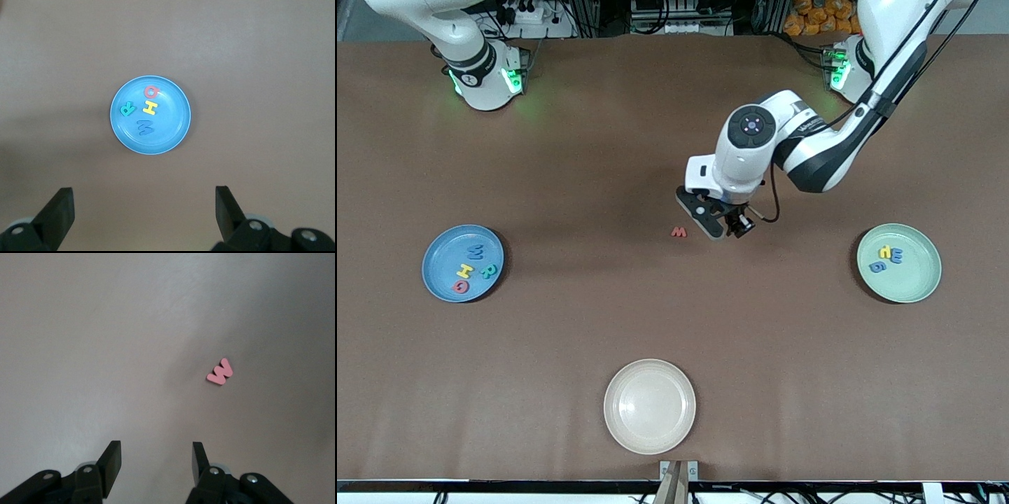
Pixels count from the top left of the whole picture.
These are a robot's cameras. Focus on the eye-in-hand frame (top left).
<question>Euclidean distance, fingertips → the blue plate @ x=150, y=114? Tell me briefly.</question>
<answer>Measured from the fingertips, the blue plate @ x=150, y=114 is 44.7cm away.</answer>
